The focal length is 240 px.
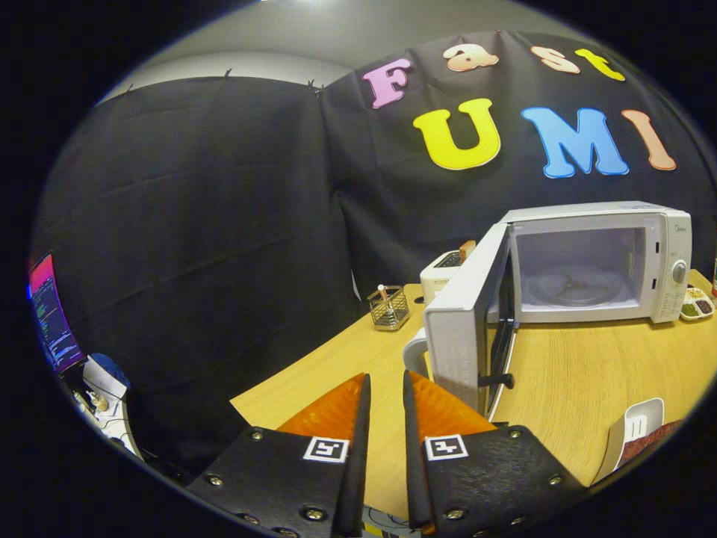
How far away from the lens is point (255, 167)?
0.790 m

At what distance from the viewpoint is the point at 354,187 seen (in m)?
0.995

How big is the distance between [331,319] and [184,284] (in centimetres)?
61.4

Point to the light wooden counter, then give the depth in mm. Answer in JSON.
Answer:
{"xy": [574, 373], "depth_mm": 224}

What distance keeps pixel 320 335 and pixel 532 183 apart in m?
1.018

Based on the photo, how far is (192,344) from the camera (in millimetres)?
648

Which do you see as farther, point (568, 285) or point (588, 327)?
point (568, 285)

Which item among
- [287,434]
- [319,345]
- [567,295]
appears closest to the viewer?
[287,434]

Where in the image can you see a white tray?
(635, 437)

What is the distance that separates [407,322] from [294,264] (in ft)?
1.671

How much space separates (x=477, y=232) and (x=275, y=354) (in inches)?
35.17

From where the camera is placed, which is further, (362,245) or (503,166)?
(362,245)

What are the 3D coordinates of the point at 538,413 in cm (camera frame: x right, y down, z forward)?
(22.9, 21.8, 19.8)

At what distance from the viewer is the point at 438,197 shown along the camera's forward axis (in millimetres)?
802

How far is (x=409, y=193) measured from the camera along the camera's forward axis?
86.4 cm

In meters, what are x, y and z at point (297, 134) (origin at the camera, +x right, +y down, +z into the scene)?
(-0.281, -0.664, 0.883)

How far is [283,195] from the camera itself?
2.866 ft

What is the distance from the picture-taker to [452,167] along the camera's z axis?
73.2 centimetres

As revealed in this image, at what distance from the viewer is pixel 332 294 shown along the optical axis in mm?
1023
